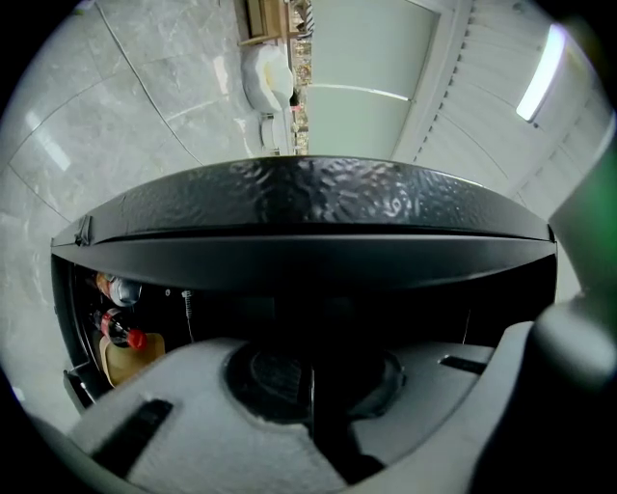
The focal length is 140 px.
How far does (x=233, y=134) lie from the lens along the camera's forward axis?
3.384 ft

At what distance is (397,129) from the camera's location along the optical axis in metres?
2.14

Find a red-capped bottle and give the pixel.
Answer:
[121, 334]

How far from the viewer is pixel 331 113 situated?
2040 mm

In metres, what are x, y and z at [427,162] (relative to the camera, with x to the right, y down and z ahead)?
(2.205, -1.546, 2.032)

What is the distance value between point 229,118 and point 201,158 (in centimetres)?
58.6

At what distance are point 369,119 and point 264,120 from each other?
187.8 cm

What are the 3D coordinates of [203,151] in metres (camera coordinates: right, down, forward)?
(-0.659, -0.597, 0.712)

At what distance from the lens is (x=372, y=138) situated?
7.874 feet

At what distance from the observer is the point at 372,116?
78.56 inches

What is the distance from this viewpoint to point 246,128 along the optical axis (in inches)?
49.11

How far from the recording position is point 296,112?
6.690 feet

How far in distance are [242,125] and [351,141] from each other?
2.24 metres

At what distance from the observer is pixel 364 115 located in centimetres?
200.2
